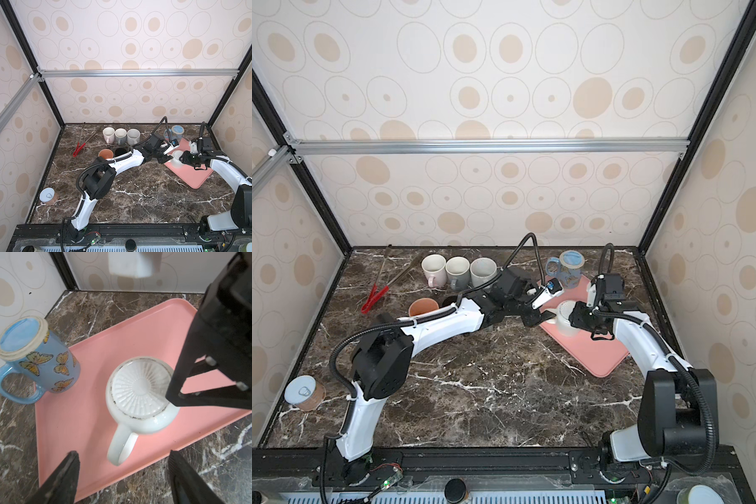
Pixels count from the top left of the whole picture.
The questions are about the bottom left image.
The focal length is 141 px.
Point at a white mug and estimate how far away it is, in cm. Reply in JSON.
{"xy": [139, 391], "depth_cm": 16.4}
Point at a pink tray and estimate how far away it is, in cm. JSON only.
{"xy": [90, 365], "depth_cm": 30.6}
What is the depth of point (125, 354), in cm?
30.2
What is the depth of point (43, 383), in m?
0.252
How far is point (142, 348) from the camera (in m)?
0.300
